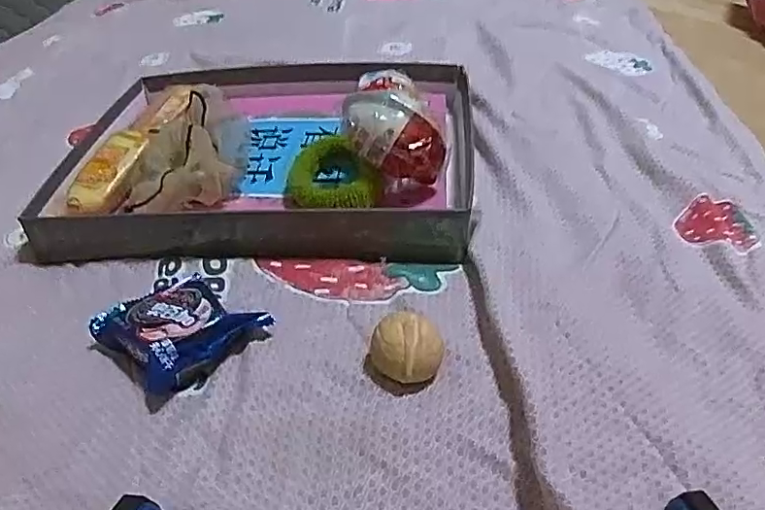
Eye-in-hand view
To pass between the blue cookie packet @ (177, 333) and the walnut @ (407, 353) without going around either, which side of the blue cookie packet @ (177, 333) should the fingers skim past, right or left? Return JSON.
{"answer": "right"}
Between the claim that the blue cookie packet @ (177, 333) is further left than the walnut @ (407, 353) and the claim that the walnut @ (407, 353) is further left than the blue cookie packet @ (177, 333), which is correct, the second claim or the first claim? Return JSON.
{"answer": "the first claim"}
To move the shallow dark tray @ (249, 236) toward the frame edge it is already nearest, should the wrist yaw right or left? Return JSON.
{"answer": "right"}
